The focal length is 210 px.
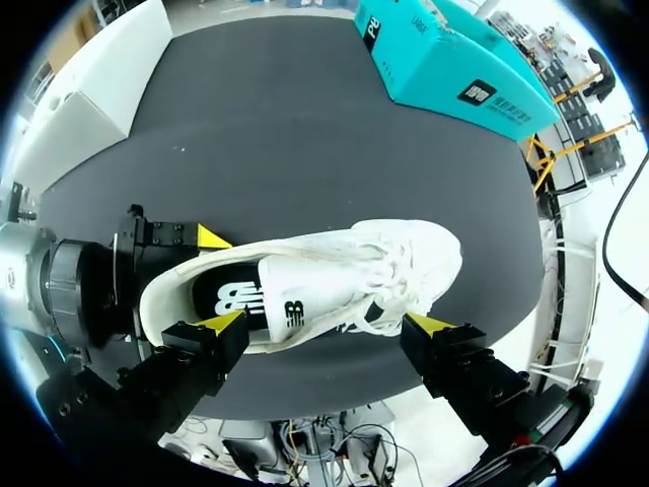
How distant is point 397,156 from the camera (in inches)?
9.93

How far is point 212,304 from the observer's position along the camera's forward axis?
160 millimetres

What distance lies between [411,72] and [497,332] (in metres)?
0.433

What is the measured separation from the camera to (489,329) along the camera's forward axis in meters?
0.261

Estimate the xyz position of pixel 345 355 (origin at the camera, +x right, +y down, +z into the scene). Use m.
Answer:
(0.022, 0.132, 0.218)

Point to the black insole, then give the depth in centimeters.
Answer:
(230,298), 16.8 centimeters

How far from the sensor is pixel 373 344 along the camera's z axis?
22.4 cm

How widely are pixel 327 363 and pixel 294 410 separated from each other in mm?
82

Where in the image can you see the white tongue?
(305, 292)

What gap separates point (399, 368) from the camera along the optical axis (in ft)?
0.745

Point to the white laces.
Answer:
[390, 269]

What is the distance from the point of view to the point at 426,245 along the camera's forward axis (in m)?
0.180

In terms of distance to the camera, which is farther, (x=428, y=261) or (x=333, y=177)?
(x=333, y=177)

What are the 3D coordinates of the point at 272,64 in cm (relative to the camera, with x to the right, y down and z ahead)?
(-8.2, -26.6, 23.9)

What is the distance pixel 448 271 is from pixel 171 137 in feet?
1.203

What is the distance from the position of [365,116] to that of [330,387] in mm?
346

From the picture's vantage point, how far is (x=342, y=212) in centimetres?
23.2

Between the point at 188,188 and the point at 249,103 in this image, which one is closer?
the point at 188,188

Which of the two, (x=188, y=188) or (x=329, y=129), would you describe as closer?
(x=188, y=188)

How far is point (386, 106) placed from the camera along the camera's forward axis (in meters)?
0.260
